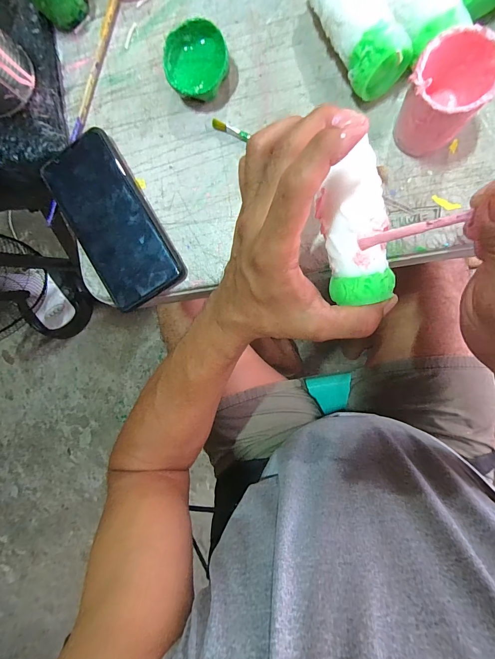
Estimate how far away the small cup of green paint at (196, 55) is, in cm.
27.0
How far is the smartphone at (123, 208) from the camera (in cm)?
29.5
